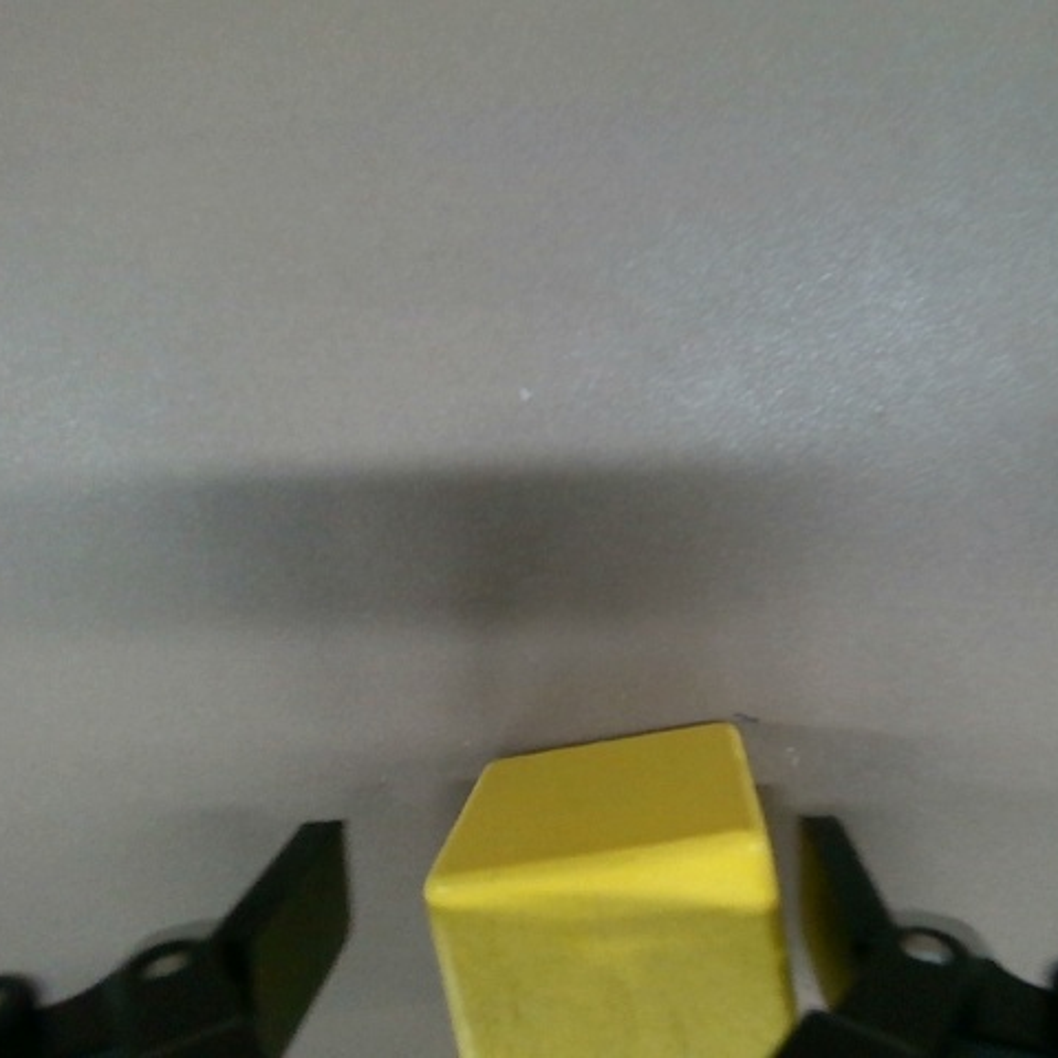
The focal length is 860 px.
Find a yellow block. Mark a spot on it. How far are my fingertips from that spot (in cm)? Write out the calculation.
Where the fingertips would meet: at (573, 843), depth ≈ 16.4 cm
Yellow block: at (602, 891), depth ≈ 11.8 cm
Forward = object depth - fingertip depth = 11.8 - 16.4 = -4.6 cm
Right of the fingertips ≈ 0.7 cm
Down from the fingertips ≈ -1.0 cm
Straight-line distance = √(forward² + right² + down²) = √((-4.6)² + 0.7² + (-1.0)²) = 4.8 cm
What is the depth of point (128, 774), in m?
0.166
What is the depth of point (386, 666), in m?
0.162
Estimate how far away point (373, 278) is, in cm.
15.4
